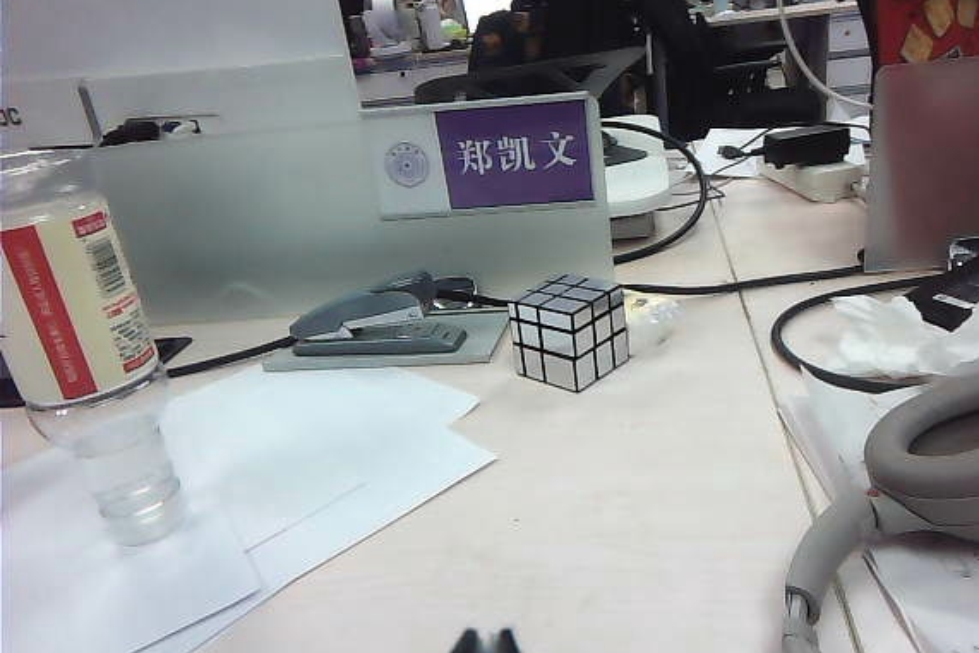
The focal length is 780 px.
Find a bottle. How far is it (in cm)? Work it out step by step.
Pixel: (78, 347)
Edges: (12, 157), (145, 541)
Apparent size = √((145 - 12)² + (541 - 157)²) = 406 px
Actual size ≈ 20.1 cm
Distance from the camera = focal length × actual size / apparent size = 780 × 20.1 / 406 = 38.6 cm
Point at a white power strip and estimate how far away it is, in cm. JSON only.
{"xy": [825, 184], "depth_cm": 83.2}
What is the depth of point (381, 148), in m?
0.630
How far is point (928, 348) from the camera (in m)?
0.460
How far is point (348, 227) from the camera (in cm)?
66.6
